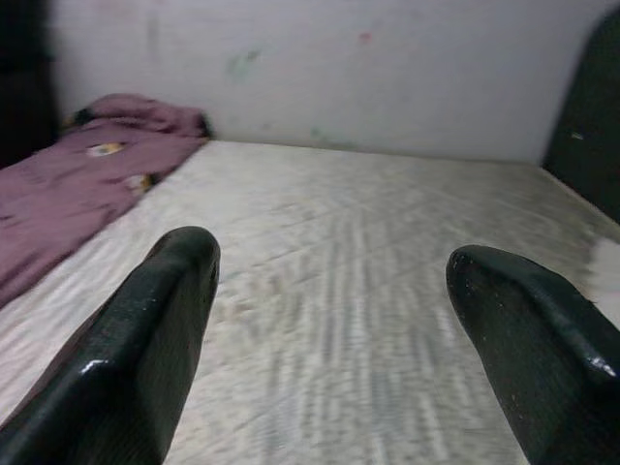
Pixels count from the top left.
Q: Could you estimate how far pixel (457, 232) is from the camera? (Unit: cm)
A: 97.5 centimetres
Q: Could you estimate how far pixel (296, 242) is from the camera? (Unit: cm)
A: 89.1 centimetres
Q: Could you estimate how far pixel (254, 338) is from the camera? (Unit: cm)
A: 63.2 centimetres
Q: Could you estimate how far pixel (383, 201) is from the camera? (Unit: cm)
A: 110.8 centimetres
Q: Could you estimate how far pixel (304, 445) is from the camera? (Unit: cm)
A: 48.2 centimetres
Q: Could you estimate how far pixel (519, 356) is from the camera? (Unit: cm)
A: 7.4 centimetres
